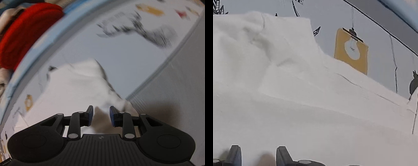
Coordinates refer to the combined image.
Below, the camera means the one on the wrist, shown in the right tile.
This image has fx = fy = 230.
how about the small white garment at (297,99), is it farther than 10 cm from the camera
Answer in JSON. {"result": true}
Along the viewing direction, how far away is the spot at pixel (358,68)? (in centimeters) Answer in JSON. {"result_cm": 32.4}
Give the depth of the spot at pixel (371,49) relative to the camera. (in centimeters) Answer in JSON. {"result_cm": 36.6}
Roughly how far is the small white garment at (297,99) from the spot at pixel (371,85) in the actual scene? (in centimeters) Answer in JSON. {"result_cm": 13.0}
